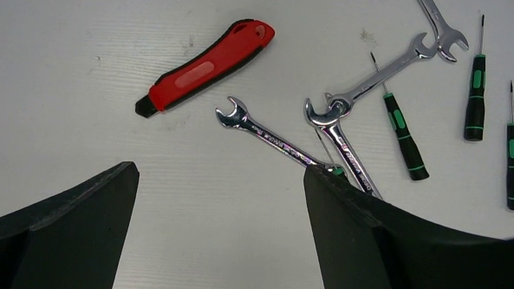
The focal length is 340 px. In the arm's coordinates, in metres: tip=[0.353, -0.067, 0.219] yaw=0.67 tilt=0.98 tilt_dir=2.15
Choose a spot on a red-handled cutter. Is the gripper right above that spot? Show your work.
Red-handled cutter: at (211, 68)
Where the gripper would land: (204, 166)
Error right in the image ≈ 0.005 m
Error up in the image ≈ 0.095 m
Image right, in the arm's axes = (cos(yaw), sin(yaw)) = (cos(0.67), sin(0.67)) = (0.784, 0.621)
Image up, in the arm's axes = (-sin(yaw), cos(yaw)) = (-0.621, 0.784)
Move = error right * image right + error up * image up = 0.005 * (0.784, 0.621) + 0.095 * (-0.621, 0.784) = (-0.055, 0.078) m
Target = tip + move = (0.353, -0.067) + (-0.055, 0.078) = (0.298, 0.011) m
Length of the move = sqrt((-0.055)^2 + 0.078^2) = 0.095 m
Lined up (within 0.02 m)? 0.095 >= 0.02, so no
